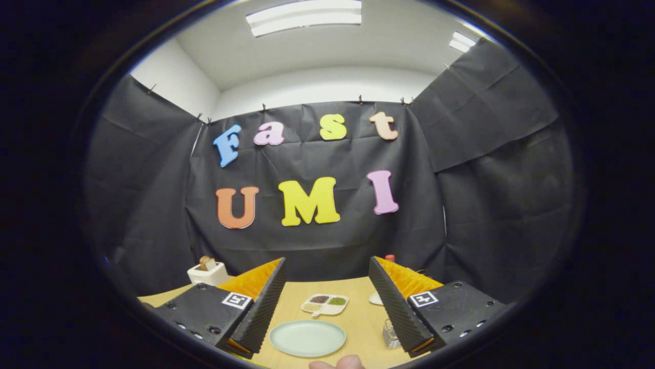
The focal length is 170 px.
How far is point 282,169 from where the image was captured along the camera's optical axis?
1023 mm

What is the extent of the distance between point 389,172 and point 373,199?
241 mm

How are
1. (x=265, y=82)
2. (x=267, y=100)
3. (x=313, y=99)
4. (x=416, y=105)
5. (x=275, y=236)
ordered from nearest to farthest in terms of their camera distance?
(x=275, y=236)
(x=416, y=105)
(x=313, y=99)
(x=267, y=100)
(x=265, y=82)

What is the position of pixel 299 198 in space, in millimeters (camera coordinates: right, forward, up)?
(-197, 990, -74)

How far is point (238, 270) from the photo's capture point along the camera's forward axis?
2.630ft

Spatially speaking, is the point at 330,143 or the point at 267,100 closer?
the point at 330,143

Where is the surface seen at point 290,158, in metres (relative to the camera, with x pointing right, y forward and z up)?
(-0.273, 1.046, 0.225)

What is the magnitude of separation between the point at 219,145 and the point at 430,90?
5.813 ft

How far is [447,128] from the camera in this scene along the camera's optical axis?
0.880m

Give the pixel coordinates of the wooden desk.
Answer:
[358,312]

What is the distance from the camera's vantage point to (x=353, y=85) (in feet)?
4.795

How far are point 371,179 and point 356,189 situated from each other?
0.413 ft

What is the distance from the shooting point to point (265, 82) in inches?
60.88

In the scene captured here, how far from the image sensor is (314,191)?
1008 mm

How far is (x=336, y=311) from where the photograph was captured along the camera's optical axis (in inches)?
16.52

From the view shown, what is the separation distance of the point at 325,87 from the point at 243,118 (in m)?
0.939

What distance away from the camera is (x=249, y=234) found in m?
0.888

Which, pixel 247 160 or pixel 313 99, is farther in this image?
pixel 313 99
